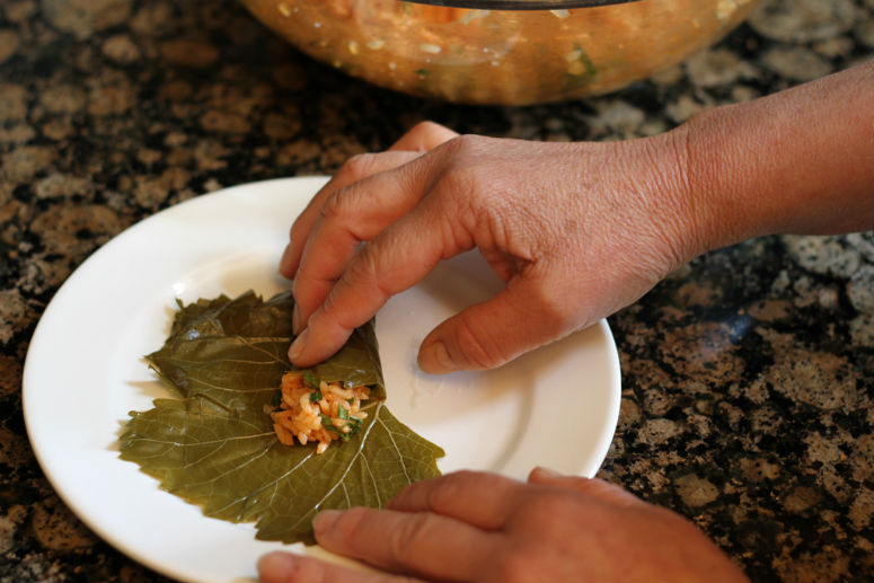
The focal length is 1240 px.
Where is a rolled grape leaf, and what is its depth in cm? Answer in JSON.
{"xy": [244, 436], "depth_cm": 47.5}
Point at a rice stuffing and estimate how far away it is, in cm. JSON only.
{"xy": [317, 411], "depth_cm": 47.4}
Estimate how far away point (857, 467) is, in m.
0.475
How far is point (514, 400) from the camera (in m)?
0.487
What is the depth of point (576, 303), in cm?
46.0
